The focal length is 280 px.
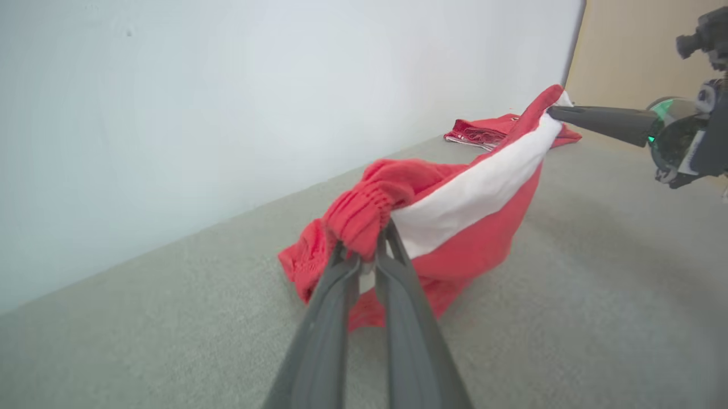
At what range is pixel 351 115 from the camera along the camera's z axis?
24.93 inches

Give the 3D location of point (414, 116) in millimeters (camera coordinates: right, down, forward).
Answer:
(134, -274, 751)

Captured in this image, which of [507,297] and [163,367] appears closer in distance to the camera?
[163,367]

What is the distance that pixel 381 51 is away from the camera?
0.610 meters

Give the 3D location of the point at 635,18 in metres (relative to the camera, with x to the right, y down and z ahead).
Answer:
(0.958, -0.704, 0.904)

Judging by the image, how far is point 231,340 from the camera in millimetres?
219

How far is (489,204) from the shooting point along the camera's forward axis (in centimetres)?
15.8

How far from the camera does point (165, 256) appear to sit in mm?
309

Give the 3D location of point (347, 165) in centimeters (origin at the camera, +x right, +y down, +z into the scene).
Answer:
(-4.2, -12.8, 68.5)

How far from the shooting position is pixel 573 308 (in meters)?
0.241

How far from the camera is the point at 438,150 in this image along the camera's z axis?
521 millimetres

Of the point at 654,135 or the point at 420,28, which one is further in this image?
the point at 420,28

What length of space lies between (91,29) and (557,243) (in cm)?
64.2

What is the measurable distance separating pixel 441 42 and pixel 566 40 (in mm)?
744

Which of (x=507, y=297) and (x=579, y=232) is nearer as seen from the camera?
(x=507, y=297)

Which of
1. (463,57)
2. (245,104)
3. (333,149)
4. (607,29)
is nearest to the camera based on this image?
(245,104)

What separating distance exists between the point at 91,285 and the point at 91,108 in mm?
265

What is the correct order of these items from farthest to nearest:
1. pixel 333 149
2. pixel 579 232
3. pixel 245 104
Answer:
pixel 333 149, pixel 245 104, pixel 579 232

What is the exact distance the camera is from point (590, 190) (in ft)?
1.275

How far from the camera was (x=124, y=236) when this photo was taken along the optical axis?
46.3cm

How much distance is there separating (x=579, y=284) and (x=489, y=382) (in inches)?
5.71

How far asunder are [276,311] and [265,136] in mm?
402

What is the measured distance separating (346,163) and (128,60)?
1.417 feet
